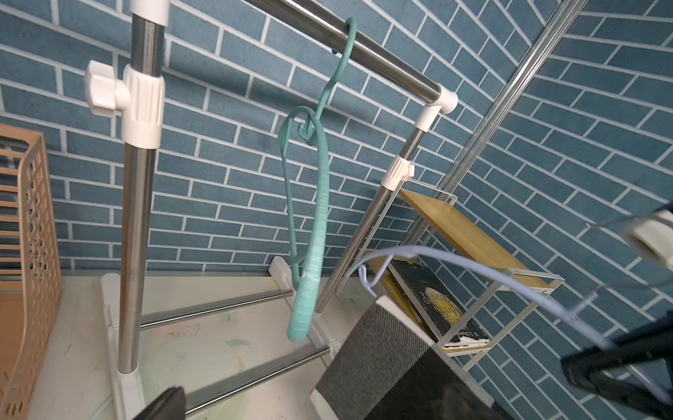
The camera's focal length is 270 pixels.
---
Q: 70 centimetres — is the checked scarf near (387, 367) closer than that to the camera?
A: yes
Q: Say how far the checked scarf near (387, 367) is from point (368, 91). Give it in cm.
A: 47.6
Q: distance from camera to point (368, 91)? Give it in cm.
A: 57.4
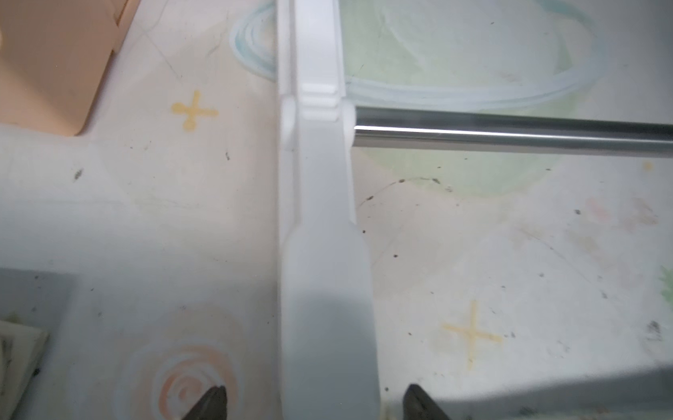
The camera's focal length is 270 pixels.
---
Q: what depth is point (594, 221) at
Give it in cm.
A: 18.5
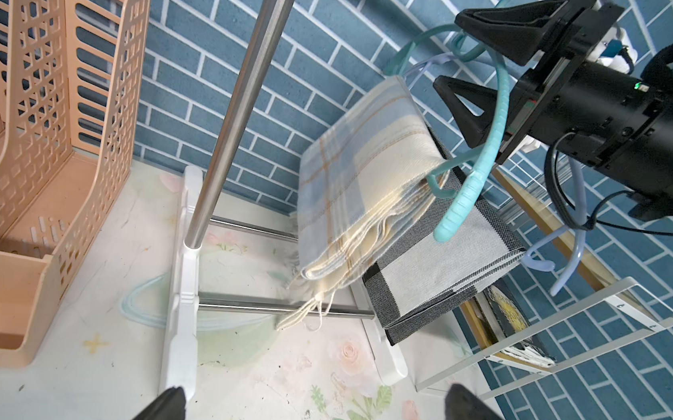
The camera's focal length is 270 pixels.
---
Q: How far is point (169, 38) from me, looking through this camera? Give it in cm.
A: 39.4
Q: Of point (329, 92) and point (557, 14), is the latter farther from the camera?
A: no
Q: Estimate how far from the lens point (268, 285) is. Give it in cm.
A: 47.0
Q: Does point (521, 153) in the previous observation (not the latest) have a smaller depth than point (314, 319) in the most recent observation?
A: yes
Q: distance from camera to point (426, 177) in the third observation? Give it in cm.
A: 30.5
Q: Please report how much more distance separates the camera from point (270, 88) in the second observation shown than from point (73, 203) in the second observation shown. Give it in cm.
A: 4.9
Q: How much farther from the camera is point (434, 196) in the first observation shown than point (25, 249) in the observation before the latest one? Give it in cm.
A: 75.9
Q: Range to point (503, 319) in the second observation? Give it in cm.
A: 15.0
